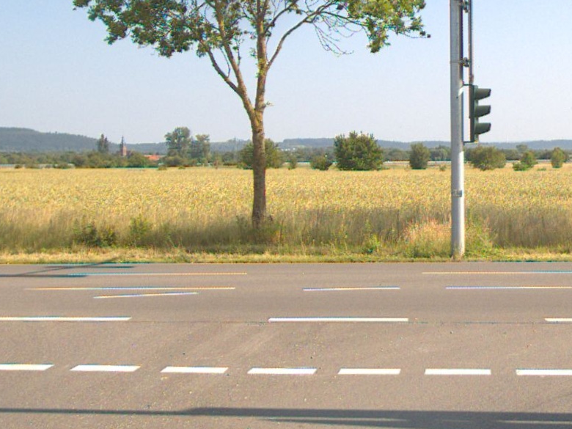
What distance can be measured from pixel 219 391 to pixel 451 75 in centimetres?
1721

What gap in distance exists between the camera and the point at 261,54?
33.7 meters

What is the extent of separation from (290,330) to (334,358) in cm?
192

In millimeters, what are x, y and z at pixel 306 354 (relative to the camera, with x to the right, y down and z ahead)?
(181, 1144, 10276)

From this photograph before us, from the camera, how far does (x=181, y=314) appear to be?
1344 centimetres

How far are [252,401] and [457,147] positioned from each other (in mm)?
17117

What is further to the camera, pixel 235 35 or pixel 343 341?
pixel 235 35

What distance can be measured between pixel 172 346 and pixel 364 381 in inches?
103

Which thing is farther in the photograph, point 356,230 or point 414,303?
point 356,230

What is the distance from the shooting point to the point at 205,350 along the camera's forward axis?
10.5m

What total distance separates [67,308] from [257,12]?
66.5 ft

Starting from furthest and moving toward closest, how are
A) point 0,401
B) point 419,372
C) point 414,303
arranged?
point 414,303
point 419,372
point 0,401

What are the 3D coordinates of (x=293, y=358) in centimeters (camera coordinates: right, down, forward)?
(7, 115, 1011)

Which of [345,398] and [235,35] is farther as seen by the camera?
[235,35]

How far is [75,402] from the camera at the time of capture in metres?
8.21

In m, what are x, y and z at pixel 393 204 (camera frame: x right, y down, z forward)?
(3.73, -0.31, 41.30)

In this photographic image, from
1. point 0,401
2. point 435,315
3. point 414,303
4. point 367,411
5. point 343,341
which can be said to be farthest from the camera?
point 414,303

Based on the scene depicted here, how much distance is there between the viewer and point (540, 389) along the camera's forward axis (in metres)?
8.27

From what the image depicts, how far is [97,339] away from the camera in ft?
37.1

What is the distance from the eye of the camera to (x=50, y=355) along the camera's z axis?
1027 centimetres

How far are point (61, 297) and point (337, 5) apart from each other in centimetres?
2021

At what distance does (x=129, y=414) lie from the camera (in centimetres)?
774

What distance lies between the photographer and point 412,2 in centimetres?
3551
